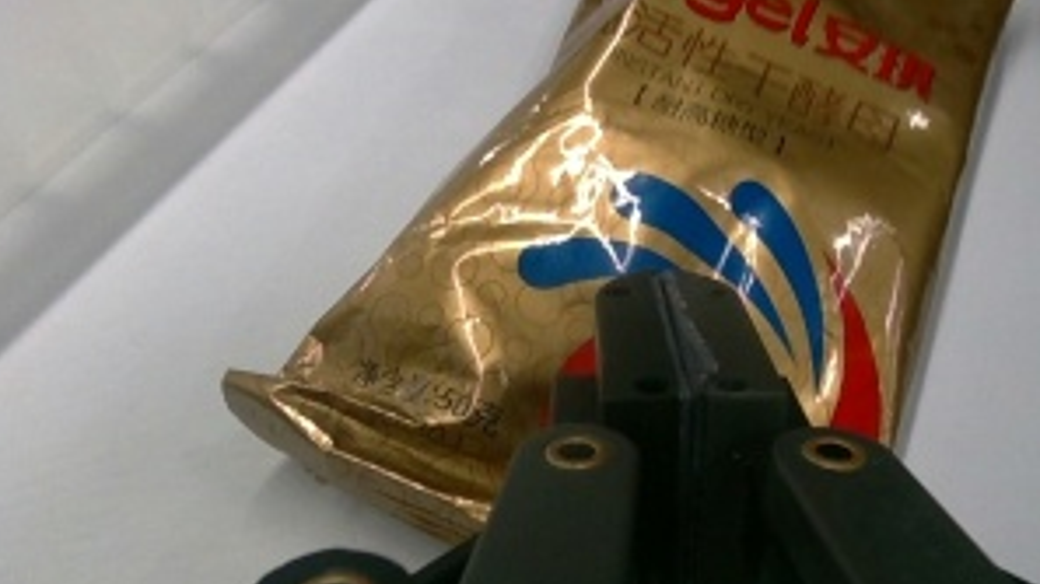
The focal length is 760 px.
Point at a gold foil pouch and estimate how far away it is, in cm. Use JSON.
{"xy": [737, 138], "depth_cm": 11.9}
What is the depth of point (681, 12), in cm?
12.5
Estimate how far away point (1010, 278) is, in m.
0.147
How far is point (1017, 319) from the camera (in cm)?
14.1
